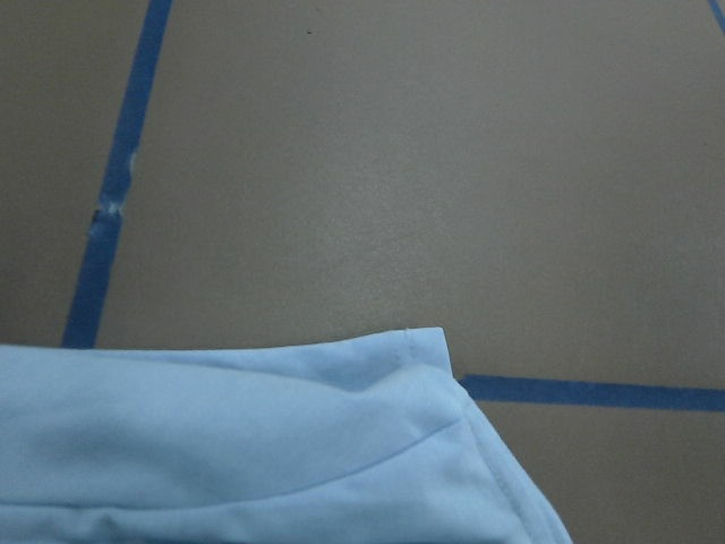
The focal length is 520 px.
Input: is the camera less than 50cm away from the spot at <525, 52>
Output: Yes
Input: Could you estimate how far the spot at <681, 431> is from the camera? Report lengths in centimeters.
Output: Maybe 21.8cm.
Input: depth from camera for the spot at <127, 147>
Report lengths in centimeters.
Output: About 21.3cm from the camera.
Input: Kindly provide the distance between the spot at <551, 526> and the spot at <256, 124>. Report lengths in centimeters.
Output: They're about 19.9cm apart.
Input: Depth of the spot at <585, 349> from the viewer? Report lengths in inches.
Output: 8.9in from the camera.
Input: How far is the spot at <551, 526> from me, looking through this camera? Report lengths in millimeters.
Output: Depth: 180mm.
